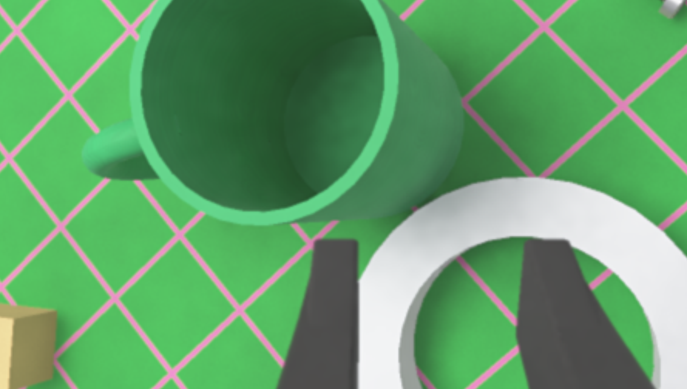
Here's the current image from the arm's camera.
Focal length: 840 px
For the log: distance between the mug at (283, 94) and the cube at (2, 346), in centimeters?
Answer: Close to 13.4 cm.
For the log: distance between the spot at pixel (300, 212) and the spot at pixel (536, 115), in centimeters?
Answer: Close to 11.7 cm.
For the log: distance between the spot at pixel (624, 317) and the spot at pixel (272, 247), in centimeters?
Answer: Close to 12.0 cm.
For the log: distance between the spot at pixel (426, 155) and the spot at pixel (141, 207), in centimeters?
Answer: Close to 12.9 cm.
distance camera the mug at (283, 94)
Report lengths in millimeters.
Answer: Around 287 mm.
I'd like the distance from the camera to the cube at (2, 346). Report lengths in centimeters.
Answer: Depth: 29.8 cm.
